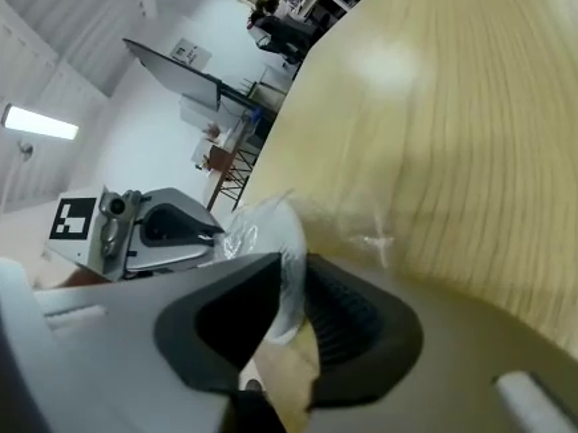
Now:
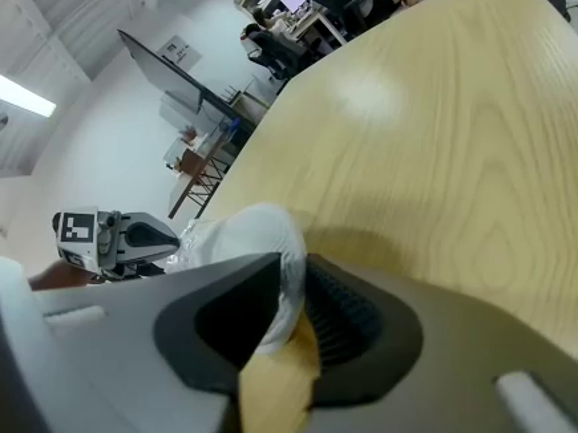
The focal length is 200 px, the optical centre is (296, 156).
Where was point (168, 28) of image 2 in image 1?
[173, 32]
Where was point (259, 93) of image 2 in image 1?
[275, 81]
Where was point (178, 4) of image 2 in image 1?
[179, 8]
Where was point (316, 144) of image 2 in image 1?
[370, 91]
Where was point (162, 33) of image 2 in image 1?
[169, 38]
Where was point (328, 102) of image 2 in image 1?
[370, 48]
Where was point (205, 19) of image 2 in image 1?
[208, 17]
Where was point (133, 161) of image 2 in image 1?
[162, 167]
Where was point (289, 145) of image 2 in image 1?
[330, 105]
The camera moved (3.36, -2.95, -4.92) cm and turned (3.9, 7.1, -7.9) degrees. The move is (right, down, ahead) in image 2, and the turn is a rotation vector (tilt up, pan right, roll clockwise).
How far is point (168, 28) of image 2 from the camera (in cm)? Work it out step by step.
In image 1: (173, 32)
Lens distortion: too large to triangulate
Estimated depth ≈ 262.6 cm
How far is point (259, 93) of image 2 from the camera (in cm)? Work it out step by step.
In image 1: (275, 81)
Lens distortion: small
Without the rotation = (275, 81) rotated by (-3.9, -7.1, 7.9) degrees = (260, 91)
Disparity in y = 91 - 93 = -2 px, too small to triangulate
Estimated depth ≈ 346.7 cm
